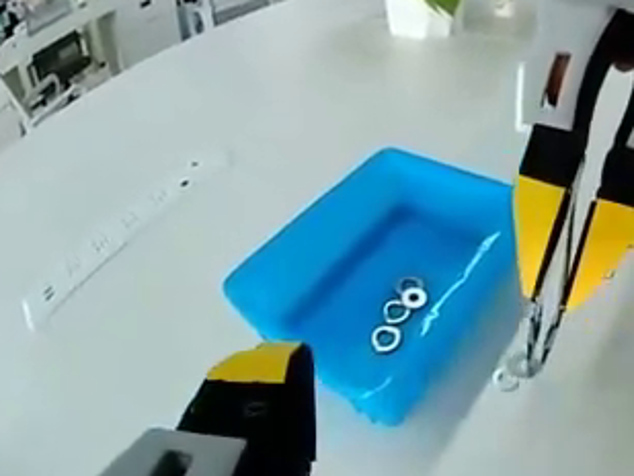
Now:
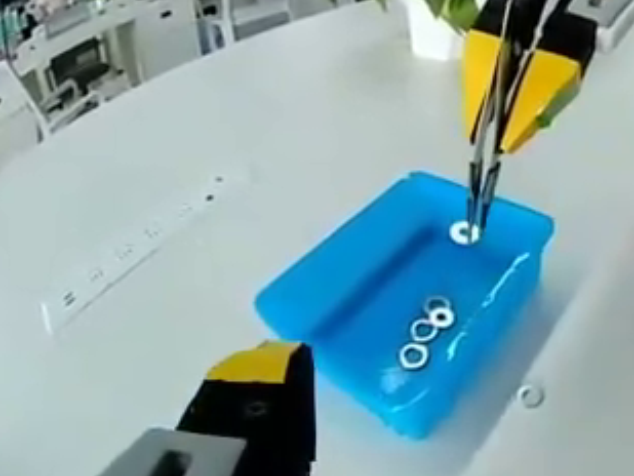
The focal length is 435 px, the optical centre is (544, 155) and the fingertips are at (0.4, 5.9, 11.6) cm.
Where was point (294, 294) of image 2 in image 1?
[264, 277]
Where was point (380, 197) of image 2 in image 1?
[350, 176]
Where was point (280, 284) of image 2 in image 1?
[248, 266]
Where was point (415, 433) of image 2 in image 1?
[389, 420]
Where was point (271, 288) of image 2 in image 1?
[240, 271]
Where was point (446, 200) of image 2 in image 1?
[416, 176]
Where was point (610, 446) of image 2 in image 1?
[593, 433]
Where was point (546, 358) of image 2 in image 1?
[523, 339]
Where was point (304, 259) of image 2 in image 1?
[273, 240]
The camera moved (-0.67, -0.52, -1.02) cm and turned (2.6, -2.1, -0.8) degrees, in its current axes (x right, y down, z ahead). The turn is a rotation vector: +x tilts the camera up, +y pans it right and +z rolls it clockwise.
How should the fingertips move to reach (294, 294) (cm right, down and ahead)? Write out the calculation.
Same point in image 1: (264, 277)
Lens distortion: too large to triangulate
Estimated depth: about 22.6 cm
Right of the camera: about -15.4 cm
Down from the camera: about 8.6 cm
Offset = (right, down, depth) - fingertips = (-15.4, 8.6, 22.6) - (0.4, 5.9, 11.6) = (-15.8, 2.7, 11.0) cm
Would closing now pinch that exact spot? no
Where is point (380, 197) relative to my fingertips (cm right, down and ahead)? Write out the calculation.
Same point in image 1: (350, 176)
Lens distortion: too large to triangulate
Estimated depth: about 29.2 cm
Right of the camera: about -11.6 cm
Down from the camera: about 3.0 cm
Offset = (right, down, depth) - fingertips = (-11.6, 3.0, 29.2) - (0.4, 5.9, 11.6) = (-12.0, -2.9, 17.6) cm
Would closing now pinch that exact spot? no
